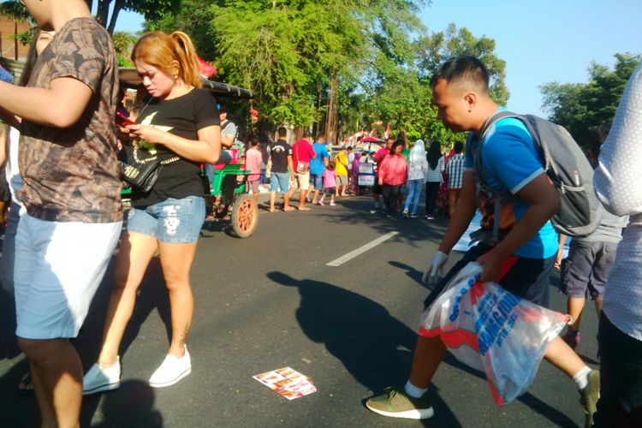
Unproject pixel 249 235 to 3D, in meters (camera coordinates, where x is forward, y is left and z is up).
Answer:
(8.55, 1.11, -0.34)

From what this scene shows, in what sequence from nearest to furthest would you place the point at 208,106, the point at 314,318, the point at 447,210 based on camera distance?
the point at 208,106, the point at 314,318, the point at 447,210

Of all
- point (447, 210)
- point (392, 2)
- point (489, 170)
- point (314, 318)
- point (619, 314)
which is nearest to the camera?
point (619, 314)

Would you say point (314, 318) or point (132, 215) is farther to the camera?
point (314, 318)

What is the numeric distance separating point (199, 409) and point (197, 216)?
1.01 m

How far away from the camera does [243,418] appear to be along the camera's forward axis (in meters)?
2.80

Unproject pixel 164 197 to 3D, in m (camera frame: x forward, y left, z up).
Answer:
(2.89, 0.82, 0.09)

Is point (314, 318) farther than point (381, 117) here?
No

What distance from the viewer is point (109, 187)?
6.86 ft

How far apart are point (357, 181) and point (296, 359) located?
1553cm

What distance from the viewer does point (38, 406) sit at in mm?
2768

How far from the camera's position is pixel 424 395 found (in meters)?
2.87

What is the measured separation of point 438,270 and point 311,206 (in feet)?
37.0

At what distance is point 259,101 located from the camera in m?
22.2

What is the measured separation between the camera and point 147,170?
9.25 feet

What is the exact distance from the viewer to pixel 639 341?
1.53 m

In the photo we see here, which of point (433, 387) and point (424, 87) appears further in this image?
point (424, 87)

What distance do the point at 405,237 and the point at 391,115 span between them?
21.0 m

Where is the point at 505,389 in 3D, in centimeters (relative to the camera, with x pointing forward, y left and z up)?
(227, -76, -72)

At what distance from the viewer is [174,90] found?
2.92 m

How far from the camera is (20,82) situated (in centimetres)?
217

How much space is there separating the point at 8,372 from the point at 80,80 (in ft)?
6.92

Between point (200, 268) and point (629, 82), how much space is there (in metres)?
5.19
